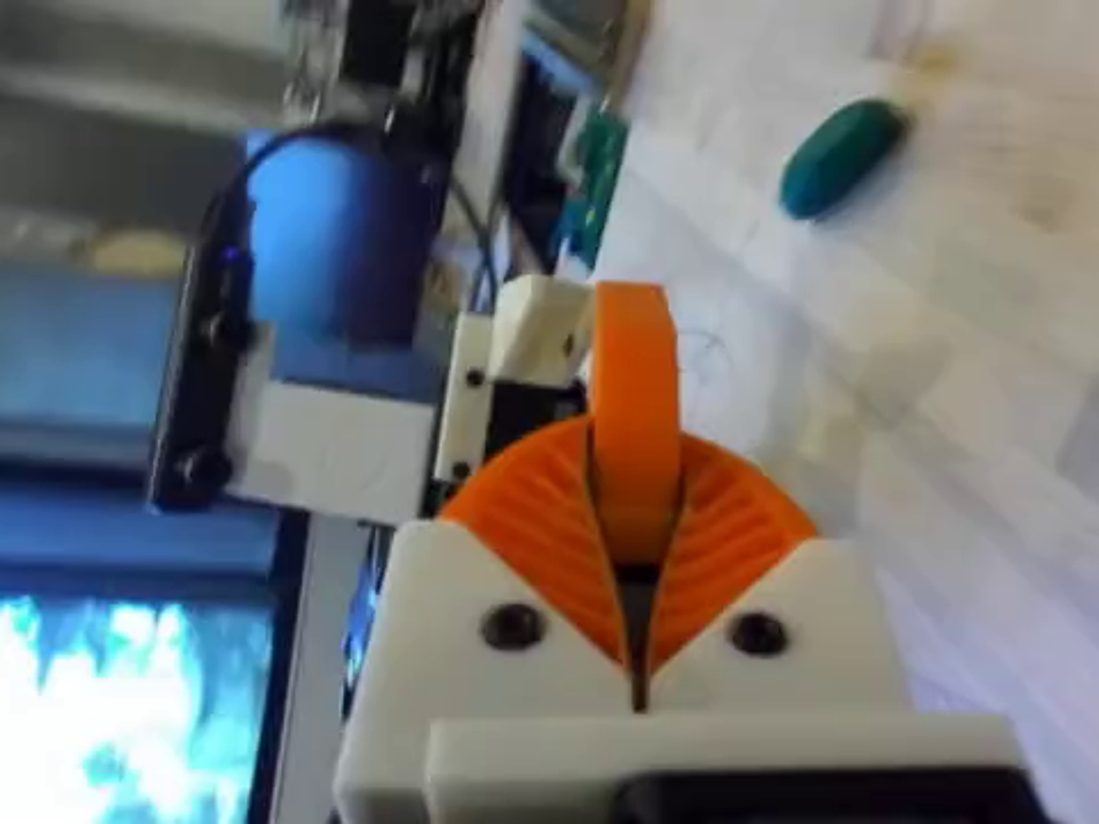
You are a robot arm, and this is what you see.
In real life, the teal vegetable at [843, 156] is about 0.083 m long.
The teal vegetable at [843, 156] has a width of 0.037 m.
